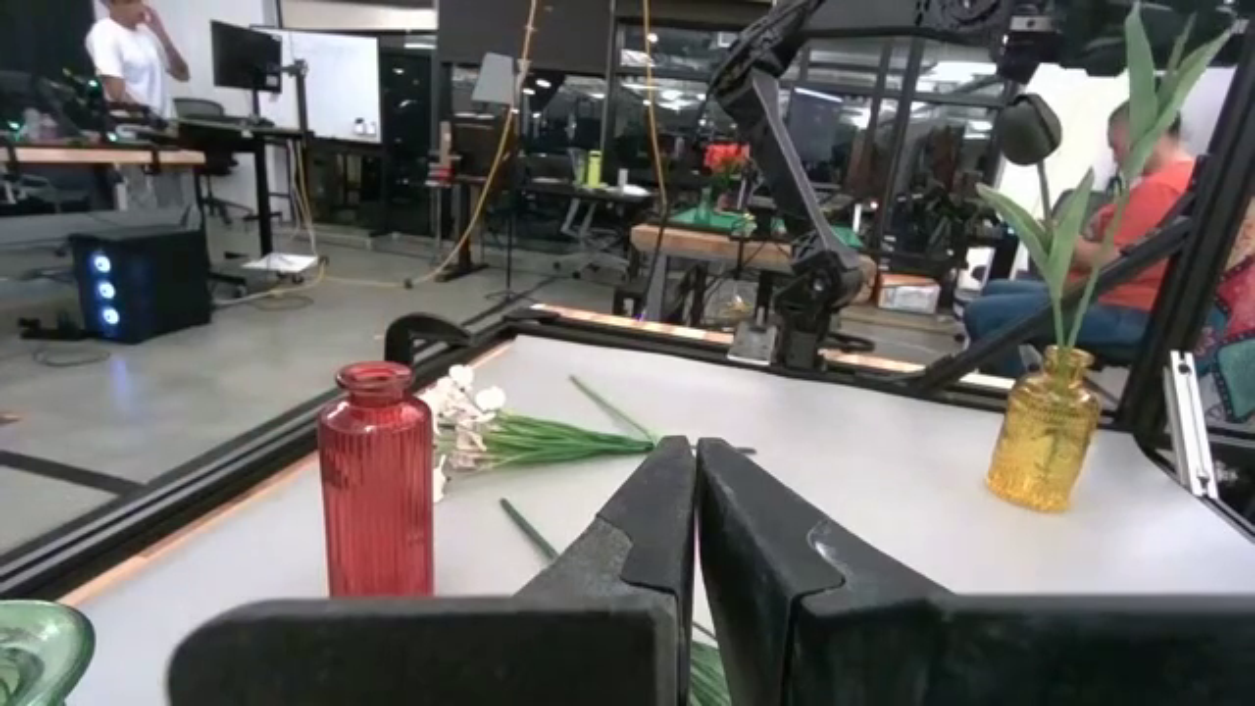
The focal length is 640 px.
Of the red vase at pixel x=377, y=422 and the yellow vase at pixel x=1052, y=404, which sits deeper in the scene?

yellow vase

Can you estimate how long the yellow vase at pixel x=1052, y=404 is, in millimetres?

131

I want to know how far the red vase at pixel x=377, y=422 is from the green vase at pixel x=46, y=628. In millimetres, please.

153

